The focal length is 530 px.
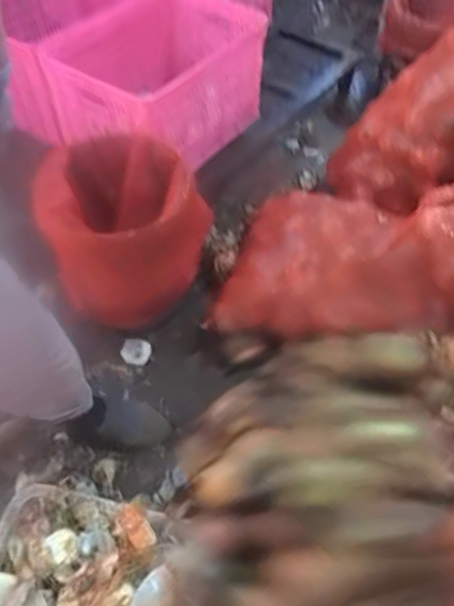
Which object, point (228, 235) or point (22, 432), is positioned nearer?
point (22, 432)

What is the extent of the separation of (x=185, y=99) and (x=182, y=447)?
3.061 ft

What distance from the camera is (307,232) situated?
1.162 meters

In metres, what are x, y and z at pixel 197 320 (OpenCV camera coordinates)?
(-0.066, 0.039, 1.192)

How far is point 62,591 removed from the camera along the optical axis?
2.169ft

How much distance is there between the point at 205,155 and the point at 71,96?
1.181ft

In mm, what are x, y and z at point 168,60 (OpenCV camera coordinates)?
(-173, -720, 1563)

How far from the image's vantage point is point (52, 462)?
1.031m

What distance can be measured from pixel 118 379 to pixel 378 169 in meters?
0.809

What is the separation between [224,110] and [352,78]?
0.696 meters

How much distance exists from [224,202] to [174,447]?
71.5 centimetres

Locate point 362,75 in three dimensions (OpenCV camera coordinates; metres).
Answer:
(0.474, -0.793, 1.810)

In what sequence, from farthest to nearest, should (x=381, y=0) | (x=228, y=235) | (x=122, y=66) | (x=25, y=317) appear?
(x=381, y=0)
(x=122, y=66)
(x=228, y=235)
(x=25, y=317)

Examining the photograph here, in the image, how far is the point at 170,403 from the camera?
1145 mm

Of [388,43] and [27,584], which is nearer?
[27,584]

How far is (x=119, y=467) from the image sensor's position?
104.7 centimetres

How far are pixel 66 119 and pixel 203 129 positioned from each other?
0.337m

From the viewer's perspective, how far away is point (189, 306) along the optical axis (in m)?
1.178

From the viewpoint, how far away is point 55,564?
2.295 ft

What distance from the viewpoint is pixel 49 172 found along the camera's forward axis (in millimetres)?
1061

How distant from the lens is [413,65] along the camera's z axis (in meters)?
1.483

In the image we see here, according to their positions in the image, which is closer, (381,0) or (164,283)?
(164,283)

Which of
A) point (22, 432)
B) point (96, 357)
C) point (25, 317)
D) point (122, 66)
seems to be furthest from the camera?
point (122, 66)
